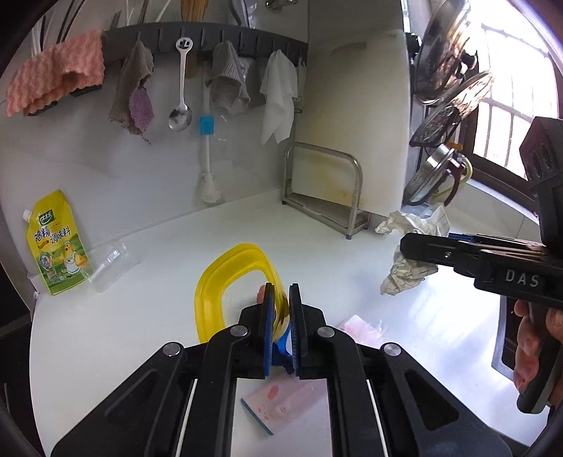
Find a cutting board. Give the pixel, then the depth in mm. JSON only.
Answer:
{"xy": [351, 123], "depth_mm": 359}

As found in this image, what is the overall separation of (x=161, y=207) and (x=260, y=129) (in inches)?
10.53

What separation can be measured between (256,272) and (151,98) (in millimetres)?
356

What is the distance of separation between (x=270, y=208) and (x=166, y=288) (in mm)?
324

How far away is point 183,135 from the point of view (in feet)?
1.13

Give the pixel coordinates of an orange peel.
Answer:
(261, 292)

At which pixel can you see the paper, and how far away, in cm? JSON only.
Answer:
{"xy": [409, 267], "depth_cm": 13.8}

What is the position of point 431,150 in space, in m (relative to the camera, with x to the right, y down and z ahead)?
(0.317, -0.181, 0.349)

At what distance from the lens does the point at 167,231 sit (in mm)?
397

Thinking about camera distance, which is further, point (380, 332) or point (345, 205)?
point (345, 205)

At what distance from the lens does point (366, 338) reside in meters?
0.23

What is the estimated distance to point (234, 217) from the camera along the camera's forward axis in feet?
1.61

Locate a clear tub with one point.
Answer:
[109,260]

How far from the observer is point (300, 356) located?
0.07 metres

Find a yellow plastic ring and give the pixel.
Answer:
(225, 278)

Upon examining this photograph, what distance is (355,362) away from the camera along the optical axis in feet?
0.20

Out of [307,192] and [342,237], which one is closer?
[342,237]

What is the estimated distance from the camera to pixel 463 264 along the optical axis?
8.7 cm

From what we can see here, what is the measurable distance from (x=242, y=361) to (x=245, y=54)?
450 mm

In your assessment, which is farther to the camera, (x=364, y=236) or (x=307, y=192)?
(x=307, y=192)

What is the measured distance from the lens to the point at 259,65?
0.34m

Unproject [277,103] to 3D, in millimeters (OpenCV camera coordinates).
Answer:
(-6, -243, 346)

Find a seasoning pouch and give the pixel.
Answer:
(56, 246)
